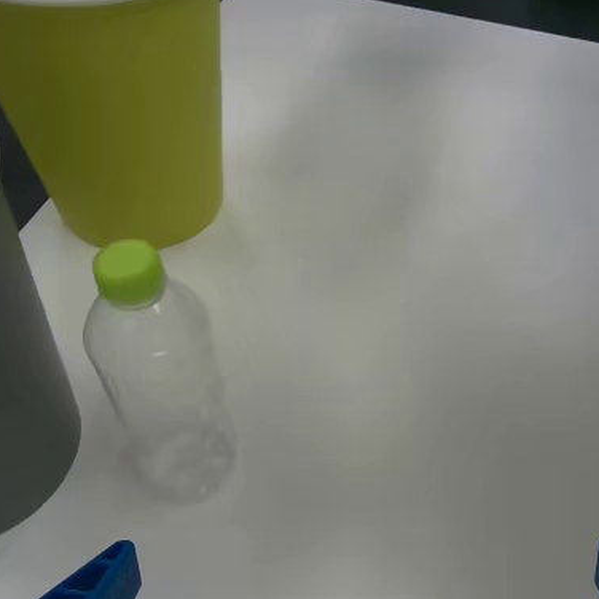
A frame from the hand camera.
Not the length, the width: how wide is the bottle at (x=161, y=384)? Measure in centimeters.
Around 6.0 cm across.
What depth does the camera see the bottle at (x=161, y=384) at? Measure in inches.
Estimated at 12.9 in.
